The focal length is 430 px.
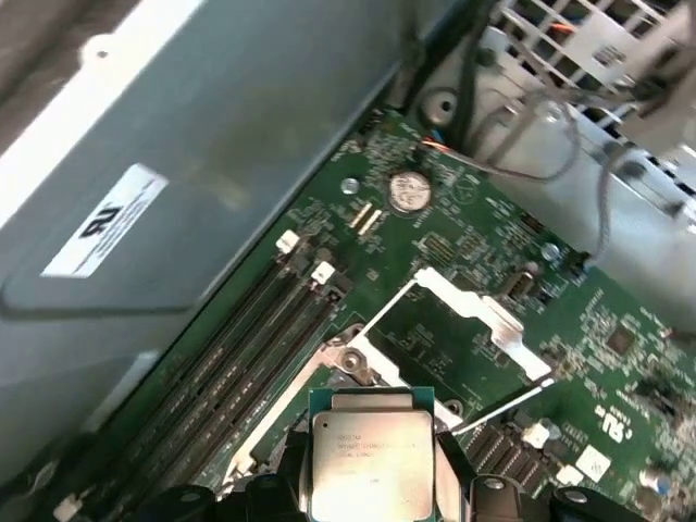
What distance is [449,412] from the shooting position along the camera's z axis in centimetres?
18.2

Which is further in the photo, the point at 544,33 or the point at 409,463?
the point at 544,33

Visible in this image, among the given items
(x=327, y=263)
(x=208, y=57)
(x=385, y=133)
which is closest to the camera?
(x=208, y=57)

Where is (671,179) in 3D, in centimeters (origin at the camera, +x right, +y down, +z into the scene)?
(16.3, -4.3, 21.4)

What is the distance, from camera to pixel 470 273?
0.665 ft

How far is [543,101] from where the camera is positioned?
22.3 centimetres

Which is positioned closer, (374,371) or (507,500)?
(507,500)

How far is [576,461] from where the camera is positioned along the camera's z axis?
19.6 centimetres

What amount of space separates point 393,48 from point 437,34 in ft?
0.196

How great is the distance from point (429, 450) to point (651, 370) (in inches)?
5.08

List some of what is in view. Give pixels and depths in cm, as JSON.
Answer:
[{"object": "tilted cpu", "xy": [372, 457], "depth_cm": 14.3}]

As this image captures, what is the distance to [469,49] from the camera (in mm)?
226

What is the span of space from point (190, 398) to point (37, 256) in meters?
0.126

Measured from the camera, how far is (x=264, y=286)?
195 millimetres

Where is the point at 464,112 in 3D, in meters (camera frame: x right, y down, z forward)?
(0.060, -0.079, 0.221)

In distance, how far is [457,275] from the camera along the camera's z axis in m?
0.203

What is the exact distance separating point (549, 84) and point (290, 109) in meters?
0.147

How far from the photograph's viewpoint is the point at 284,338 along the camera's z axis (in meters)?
0.196
